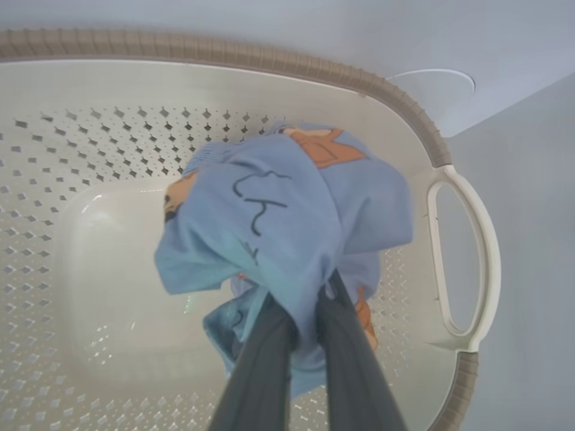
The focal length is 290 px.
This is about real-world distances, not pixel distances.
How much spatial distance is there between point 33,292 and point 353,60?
0.28 meters

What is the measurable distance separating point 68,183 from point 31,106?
0.265 feet

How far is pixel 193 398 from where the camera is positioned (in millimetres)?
237

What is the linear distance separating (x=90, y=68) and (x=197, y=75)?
4.8 cm

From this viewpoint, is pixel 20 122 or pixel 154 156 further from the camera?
pixel 154 156

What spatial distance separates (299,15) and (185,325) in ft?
0.79

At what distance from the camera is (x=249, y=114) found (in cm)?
18.2

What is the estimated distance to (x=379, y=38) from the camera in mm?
150

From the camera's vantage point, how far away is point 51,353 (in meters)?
0.23

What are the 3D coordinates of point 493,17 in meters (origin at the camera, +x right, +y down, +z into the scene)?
(0.110, -0.107, 0.139)

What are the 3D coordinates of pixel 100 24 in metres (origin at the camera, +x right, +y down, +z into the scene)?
(-0.079, -0.081, 0.125)

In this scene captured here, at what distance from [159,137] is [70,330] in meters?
0.17

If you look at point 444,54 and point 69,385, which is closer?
point 444,54

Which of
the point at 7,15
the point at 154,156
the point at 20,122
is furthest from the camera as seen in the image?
the point at 154,156

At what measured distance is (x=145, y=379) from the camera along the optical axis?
9.35 inches

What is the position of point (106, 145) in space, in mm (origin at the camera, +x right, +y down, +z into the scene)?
(-113, -44, 191)

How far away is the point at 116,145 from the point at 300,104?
12.1cm

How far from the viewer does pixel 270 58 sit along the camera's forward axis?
0.493 feet

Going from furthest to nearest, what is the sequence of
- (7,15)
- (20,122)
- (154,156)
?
(154,156)
(20,122)
(7,15)

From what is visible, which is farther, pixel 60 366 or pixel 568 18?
pixel 60 366

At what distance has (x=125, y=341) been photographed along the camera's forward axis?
0.24 meters

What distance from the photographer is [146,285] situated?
0.25 meters

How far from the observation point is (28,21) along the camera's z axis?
11.8 centimetres
